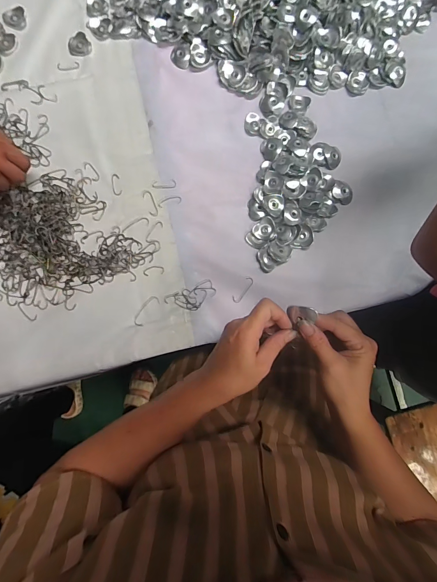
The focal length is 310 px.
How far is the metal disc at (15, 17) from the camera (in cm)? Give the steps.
Edge pixels: (2, 18), (26, 18)
Actual size ≈ 3.9 cm
Apparent size = 26 − 2 = 24 px
Depth = focal length × actual size ÷ apparent size = 310 × 3.9 ÷ 24 = 50.4 cm
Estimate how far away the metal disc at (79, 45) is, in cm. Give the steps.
Edge pixels: (80, 31), (80, 57)
Actual size ≈ 4.2 cm
Apparent size = 57 − 31 = 26 px
Depth = focal length × actual size ÷ apparent size = 310 × 4.2 ÷ 26 = 50.1 cm
